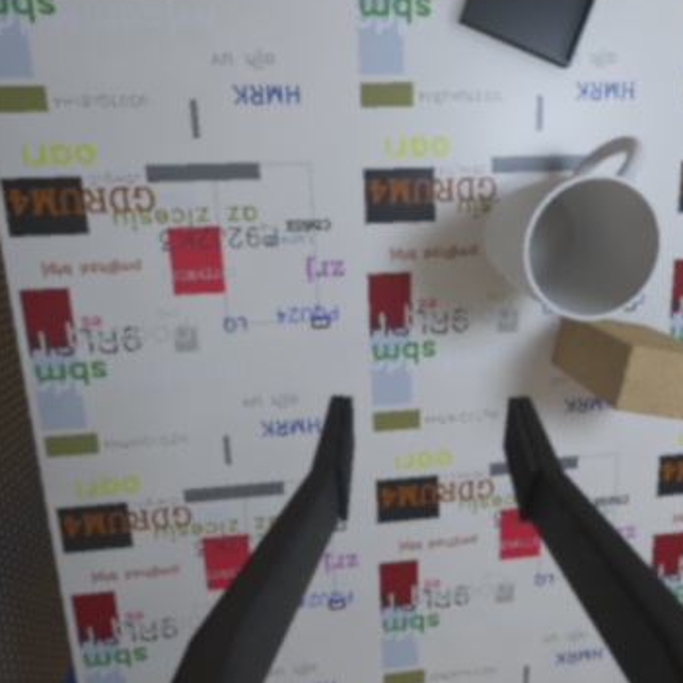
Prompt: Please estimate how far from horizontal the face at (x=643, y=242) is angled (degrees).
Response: 89°.

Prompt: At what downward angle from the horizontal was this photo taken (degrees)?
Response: 75°.

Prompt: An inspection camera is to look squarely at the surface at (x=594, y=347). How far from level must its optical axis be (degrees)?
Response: 0°.

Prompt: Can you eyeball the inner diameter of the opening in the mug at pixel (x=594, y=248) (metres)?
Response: 0.078 meters.

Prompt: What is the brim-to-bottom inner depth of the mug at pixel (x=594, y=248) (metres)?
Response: 0.102 meters.

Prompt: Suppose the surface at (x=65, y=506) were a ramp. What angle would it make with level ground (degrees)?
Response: 0°.

